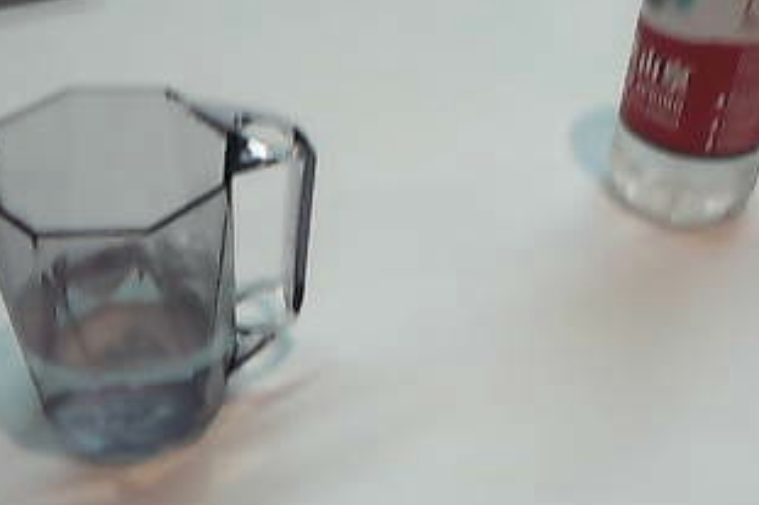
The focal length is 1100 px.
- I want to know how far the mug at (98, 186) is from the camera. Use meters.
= 0.384
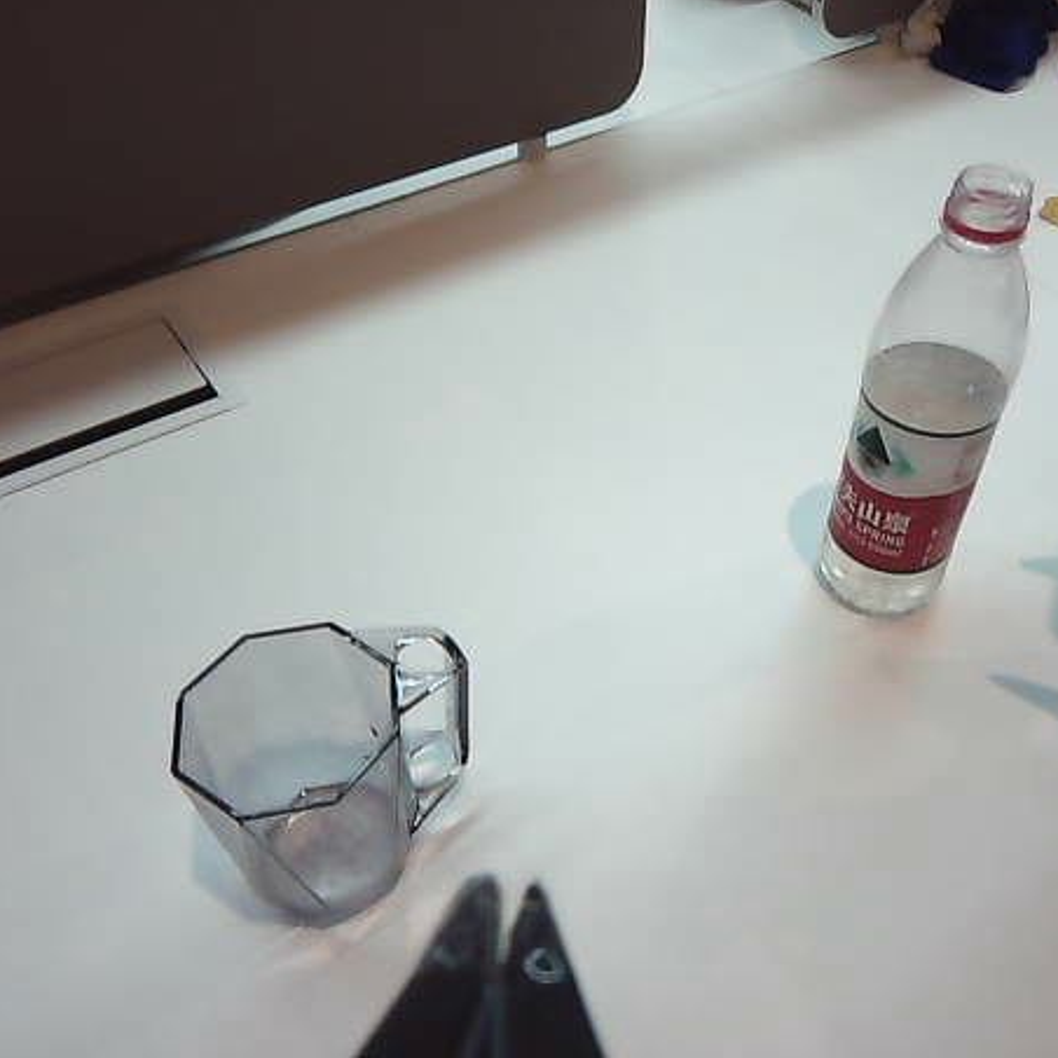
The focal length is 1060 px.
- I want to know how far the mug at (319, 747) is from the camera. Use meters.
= 0.456
